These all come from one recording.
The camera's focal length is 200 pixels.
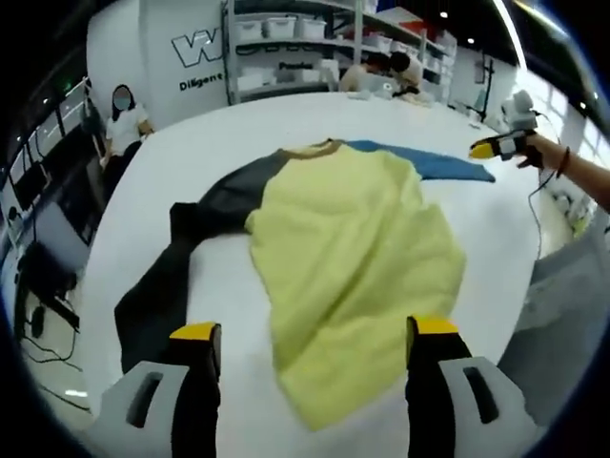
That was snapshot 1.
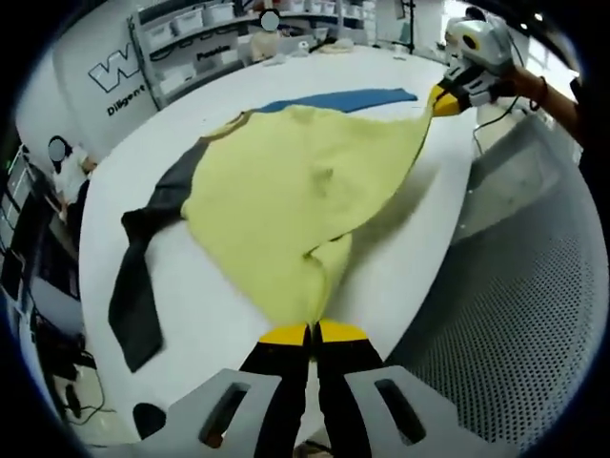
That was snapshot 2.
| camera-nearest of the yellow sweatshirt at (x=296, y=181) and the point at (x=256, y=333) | The point at (x=256, y=333). |
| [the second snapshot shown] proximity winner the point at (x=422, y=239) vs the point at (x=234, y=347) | The point at (x=234, y=347). |
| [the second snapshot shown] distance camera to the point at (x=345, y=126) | 300 mm. |
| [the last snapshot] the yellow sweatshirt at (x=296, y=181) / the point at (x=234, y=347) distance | 202 mm. |
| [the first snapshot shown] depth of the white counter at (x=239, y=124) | 555 mm. |
